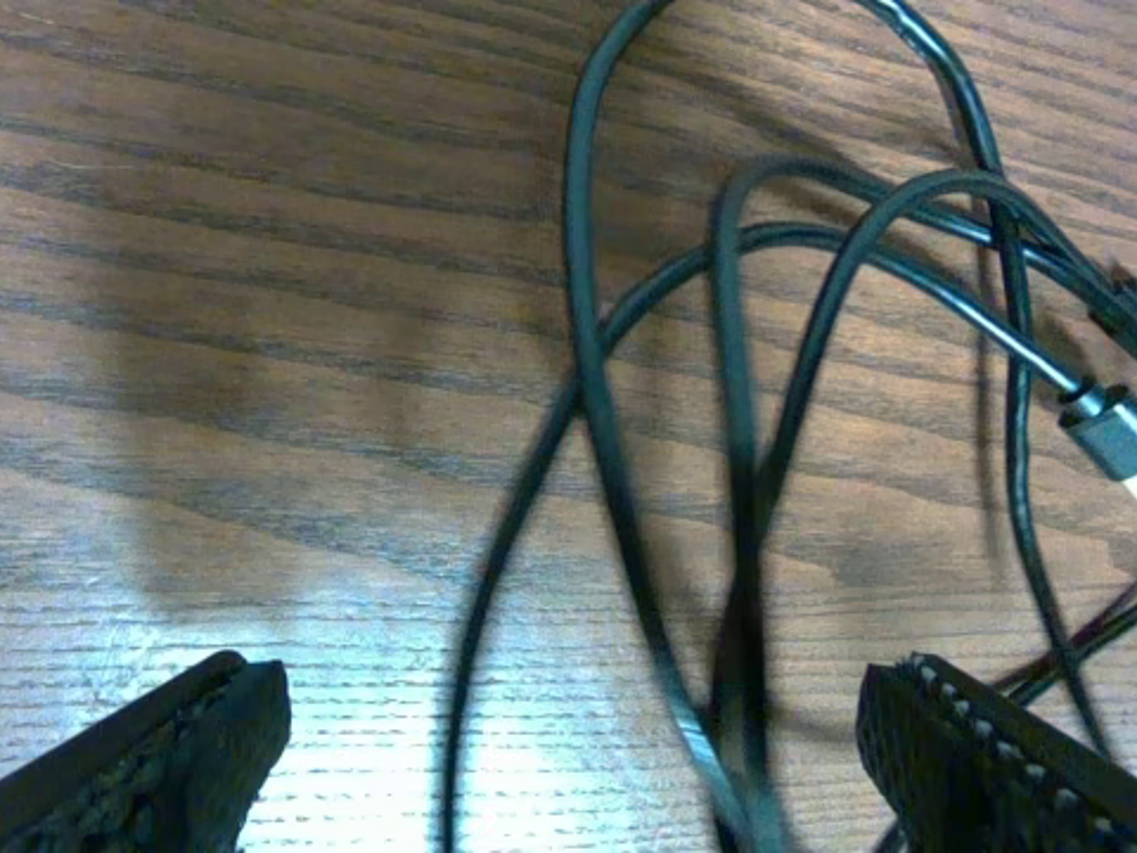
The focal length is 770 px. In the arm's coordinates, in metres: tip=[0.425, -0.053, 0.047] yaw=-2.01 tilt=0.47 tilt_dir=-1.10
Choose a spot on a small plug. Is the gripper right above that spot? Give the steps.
Small plug: at (1112, 425)
Going straight down, the gripper lands at: (488, 578)
Error right in the picture ≈ 0.144 m
Error up in the picture ≈ 0.028 m
Picture right, in the arm's axes = (cos(yaw), sin(yaw)) = (cos(-2.01), sin(-2.01)) = (-0.425, -0.905)
Picture up, in the arm's axes = (-sin(yaw), cos(yaw)) = (0.905, -0.425)
Move = error right * picture right + error up * picture up = 0.144 * (-0.425, -0.905) + 0.028 * (0.905, -0.425) = (-0.036, -0.142) m
Goal = tip + move = (0.425, -0.053) + (-0.036, -0.142) = (0.389, -0.195) m
Length of the move = sqrt((-0.036)^2 + (-0.142)^2) = 0.146 m
Lined up (within 0.02 m)? 0.146 >= 0.02, so no
